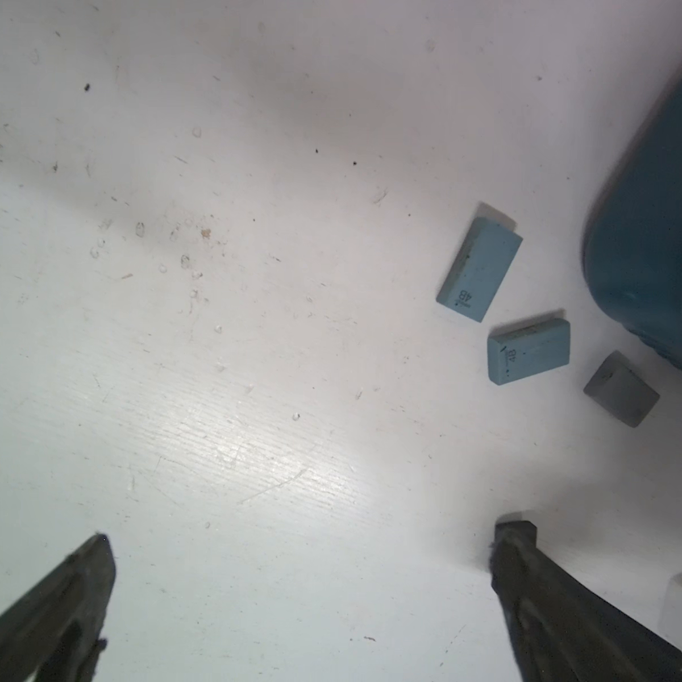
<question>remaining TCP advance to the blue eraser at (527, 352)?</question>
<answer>For the fingertips to be even with the blue eraser at (527, 352), the arm must advance 12.1 cm.</answer>
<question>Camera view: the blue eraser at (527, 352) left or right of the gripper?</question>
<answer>The blue eraser at (527, 352) is positioned to the gripper's right.</answer>
